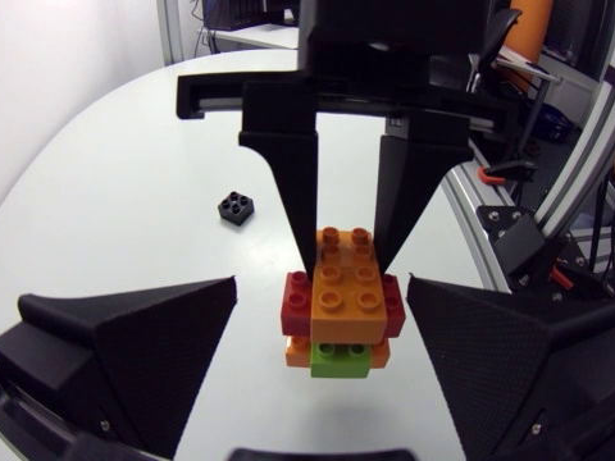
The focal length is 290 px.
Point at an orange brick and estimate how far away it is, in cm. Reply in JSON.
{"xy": [349, 314], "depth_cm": 11.3}
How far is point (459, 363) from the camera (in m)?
0.067
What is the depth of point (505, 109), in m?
0.116
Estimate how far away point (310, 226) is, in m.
0.127
